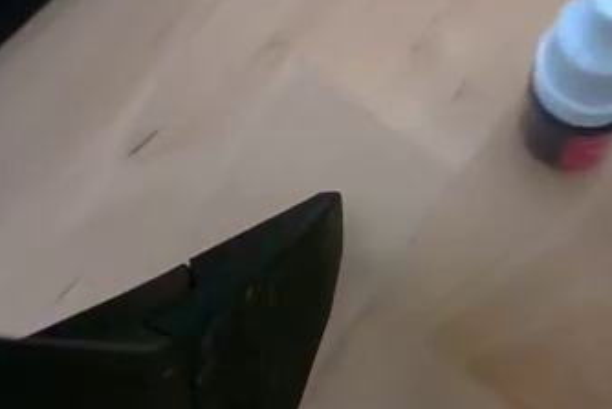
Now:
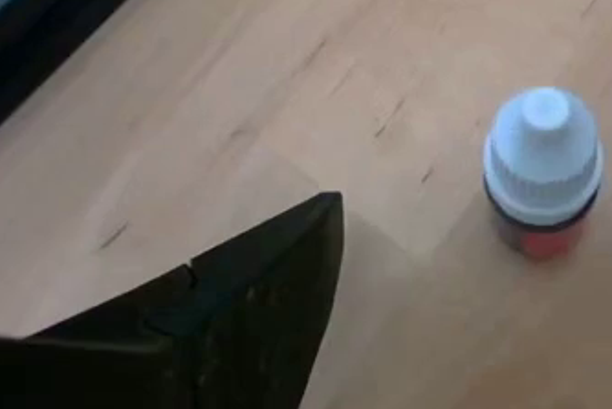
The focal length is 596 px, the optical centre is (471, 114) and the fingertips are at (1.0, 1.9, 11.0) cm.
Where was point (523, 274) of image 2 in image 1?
[549, 190]
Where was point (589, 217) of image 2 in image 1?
out of view
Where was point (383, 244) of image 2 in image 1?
[415, 156]
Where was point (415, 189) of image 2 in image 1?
[447, 104]
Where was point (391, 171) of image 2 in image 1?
[424, 85]
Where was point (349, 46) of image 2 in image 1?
out of view
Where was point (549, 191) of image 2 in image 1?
[600, 88]
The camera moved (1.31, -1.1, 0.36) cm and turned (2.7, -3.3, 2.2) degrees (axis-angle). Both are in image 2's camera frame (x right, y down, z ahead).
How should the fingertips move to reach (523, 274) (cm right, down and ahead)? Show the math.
Same point in image 1: (549, 190)
Lens distortion: small
Corrected for the turn = (549, 190) rotated by (-2.7, 3.3, -2.2) degrees = (588, 216)
Parallax in x = 588 − 523 = 65 px
Pixels from centre = 588 − 471 = 117 px
Depth = (focal length × move right − pixels from centre × move ahead) ÷ parallax = (596 × 1.31 − 117 × 0.36) ÷ 65 = (780.76 − 42.12) ÷ 65 = 738.64 ÷ 65 = 11.4 cm
Right of the camera = (x − centre x) × depth ÷ focal length = (523 − 471) × 11.4 ÷ 596 = 1.0 cm
Down from the camera = (y − centre y) × depth ÷ focal length = (274 − 114) × 11.4 ÷ 596 = 3.1 cm
Offset = (right, down, depth) − fingertips = (1.0, 3.1, 11.4) − (1.0, 1.9, 11.0) = (0.0, 1.2, 0.4) cm
Would closing now pinch that exact spot? maybe
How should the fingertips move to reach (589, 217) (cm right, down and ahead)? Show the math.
Same point in image 1: out of view, so can't triangulate
Estimated depth ≈ 11.2 cm
Right of the camera = (x − centre x) × depth ÷ focal length = (589 − 471) × 11.2 ÷ 596 = 2.2 cm
Down from the camera = (y − centre y) × depth ÷ focal length = (217 − 114) × 11.2 ÷ 596 = 1.9 cm
Offset = (right, down, depth) − fingertips = (2.2, 1.9, 11.2) − (1.0, 1.9, 11.0) = (1.2, 0.0, 0.2) cm
Would closing now pinch that exact spot? yes
